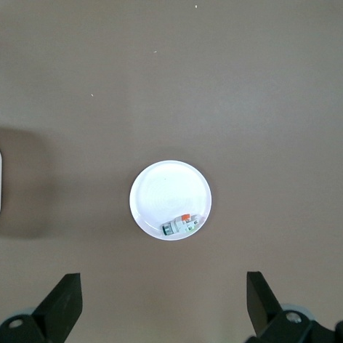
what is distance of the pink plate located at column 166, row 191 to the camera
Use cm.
64.6 centimetres
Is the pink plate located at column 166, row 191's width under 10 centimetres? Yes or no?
No
